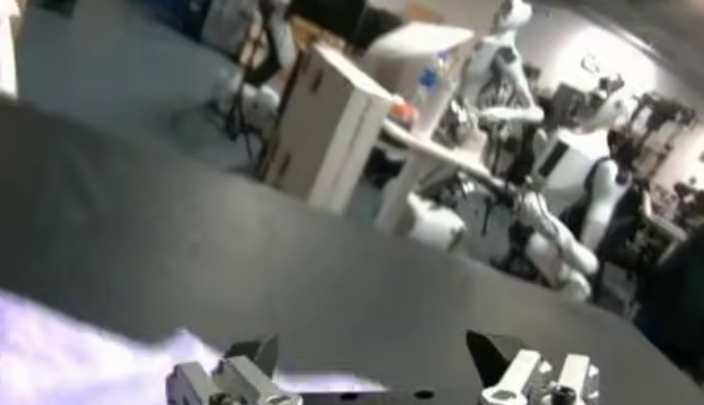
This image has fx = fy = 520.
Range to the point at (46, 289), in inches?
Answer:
15.4
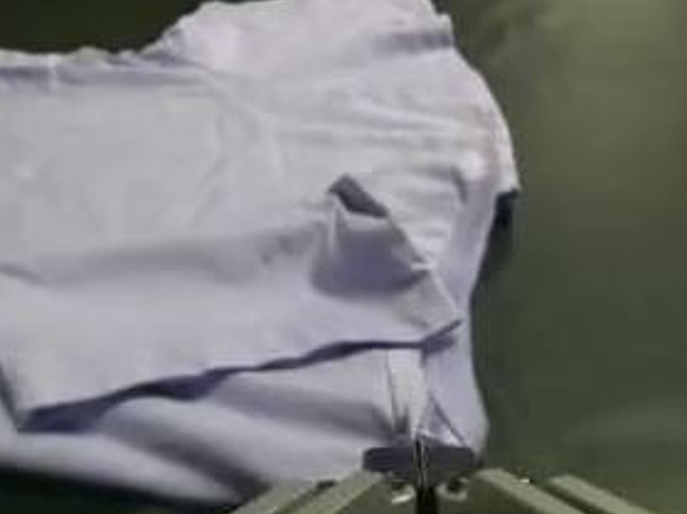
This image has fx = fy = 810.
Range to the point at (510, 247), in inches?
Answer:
12.9
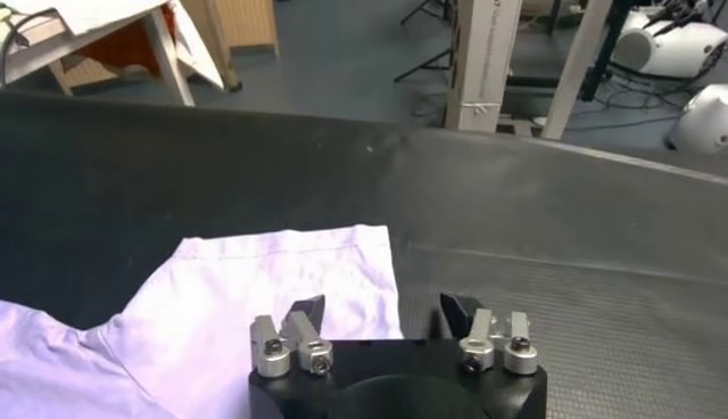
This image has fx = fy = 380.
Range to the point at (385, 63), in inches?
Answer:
94.2
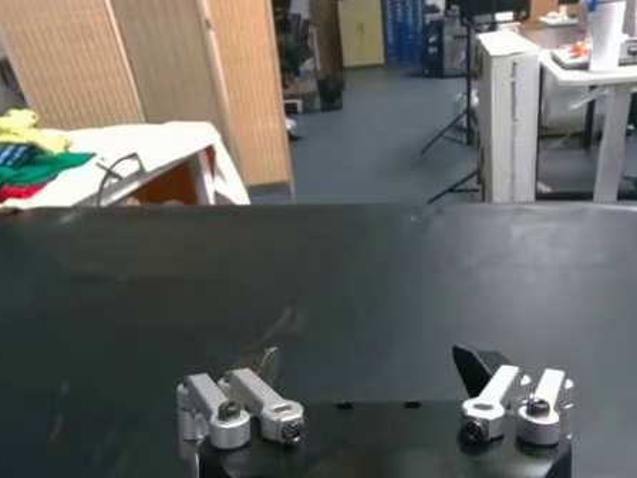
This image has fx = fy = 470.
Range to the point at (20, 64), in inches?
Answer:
89.9
